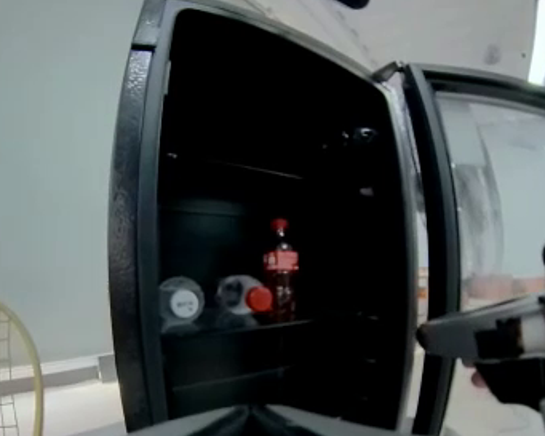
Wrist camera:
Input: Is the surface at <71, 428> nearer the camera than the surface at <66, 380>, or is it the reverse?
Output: The surface at <71, 428>
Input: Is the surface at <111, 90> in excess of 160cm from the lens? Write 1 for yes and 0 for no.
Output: 0
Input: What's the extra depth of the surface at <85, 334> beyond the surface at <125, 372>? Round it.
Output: ~41cm
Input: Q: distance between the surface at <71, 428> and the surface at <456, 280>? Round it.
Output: ~81cm
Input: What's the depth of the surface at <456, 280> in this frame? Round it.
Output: ~28cm
